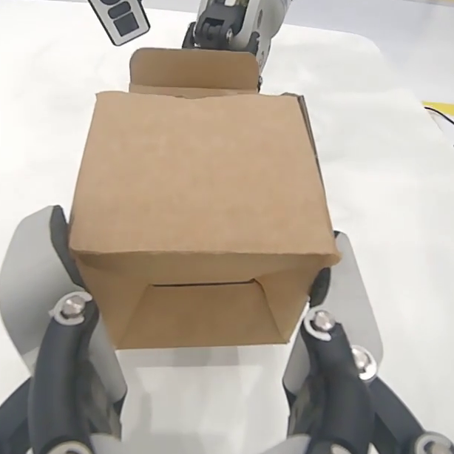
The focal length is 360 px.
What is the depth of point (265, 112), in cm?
12.7
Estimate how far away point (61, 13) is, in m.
0.45
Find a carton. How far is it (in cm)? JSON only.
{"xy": [201, 185], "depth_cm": 10.8}
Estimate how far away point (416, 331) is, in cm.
21.8
